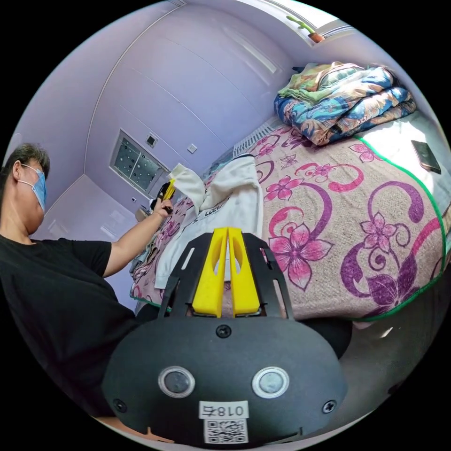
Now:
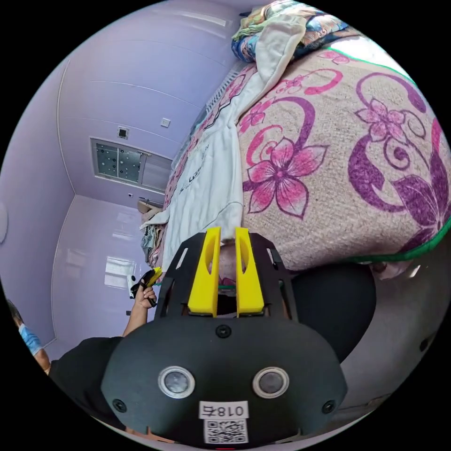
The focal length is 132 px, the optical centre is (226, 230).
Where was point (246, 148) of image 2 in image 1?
[270, 218]
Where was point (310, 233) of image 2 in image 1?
[308, 302]
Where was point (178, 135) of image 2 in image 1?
[199, 164]
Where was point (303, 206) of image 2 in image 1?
[306, 282]
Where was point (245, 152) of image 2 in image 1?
[269, 221]
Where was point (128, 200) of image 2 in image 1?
[129, 203]
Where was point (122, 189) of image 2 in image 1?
[128, 190]
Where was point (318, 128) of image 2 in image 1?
[331, 227]
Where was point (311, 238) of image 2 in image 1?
[308, 305]
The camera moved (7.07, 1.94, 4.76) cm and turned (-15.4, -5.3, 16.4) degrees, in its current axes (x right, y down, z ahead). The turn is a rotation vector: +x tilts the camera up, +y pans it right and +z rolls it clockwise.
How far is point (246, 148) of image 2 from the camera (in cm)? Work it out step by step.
Same point in image 1: (270, 218)
Lens distortion: too large to triangulate
Depth ≈ 23.4 cm
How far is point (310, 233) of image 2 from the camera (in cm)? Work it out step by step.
Same point in image 1: (308, 302)
Lens distortion: too large to triangulate
Depth ≈ 11.7 cm
